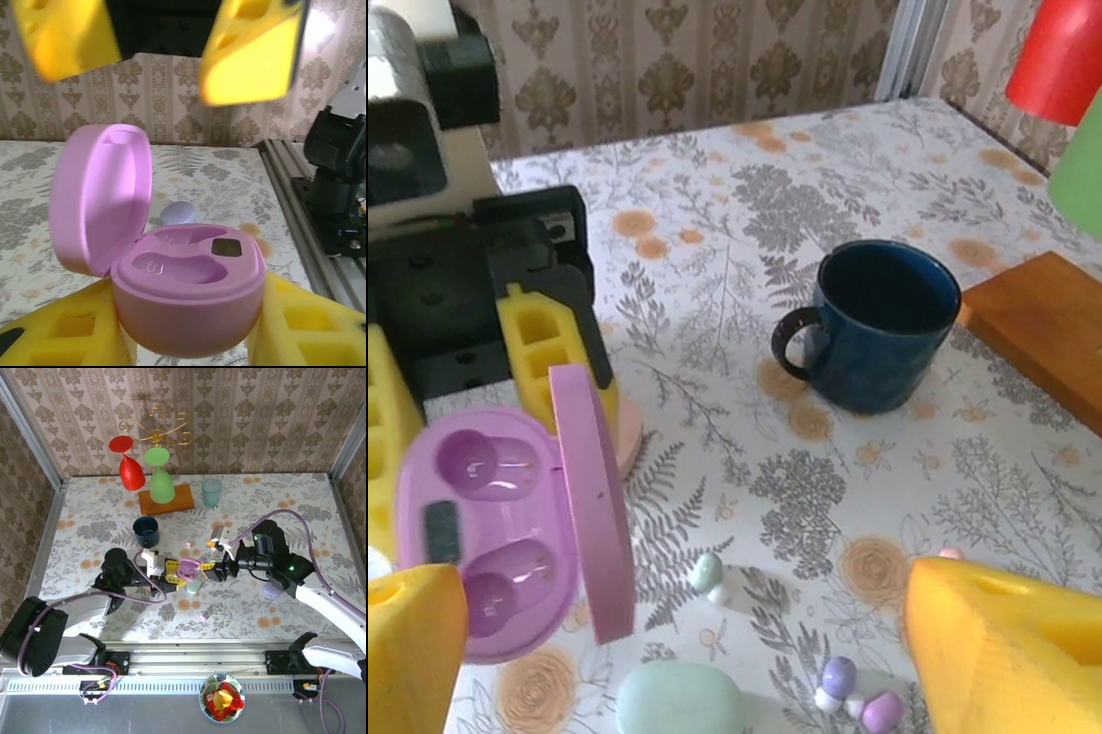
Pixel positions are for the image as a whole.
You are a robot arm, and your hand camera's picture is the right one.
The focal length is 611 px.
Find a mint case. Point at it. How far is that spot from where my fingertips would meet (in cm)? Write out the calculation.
Where the fingertips would meet: at (687, 591), depth ≈ 9.3 cm
Mint case: at (676, 699), depth ≈ 27.5 cm
Forward = object depth - fingertip depth = 27.5 - 9.3 = 18.2 cm
Right of the fingertips ≈ -0.2 cm
Down from the fingertips ≈ 11.9 cm
Distance = √(forward² + right² + down²) = √(18.2² + (-0.2)² + 11.9²) = 21.7 cm
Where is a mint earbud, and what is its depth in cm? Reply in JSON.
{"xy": [706, 574], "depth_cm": 32.8}
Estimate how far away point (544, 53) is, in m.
0.644
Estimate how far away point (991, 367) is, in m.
0.450
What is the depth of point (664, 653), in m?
0.314
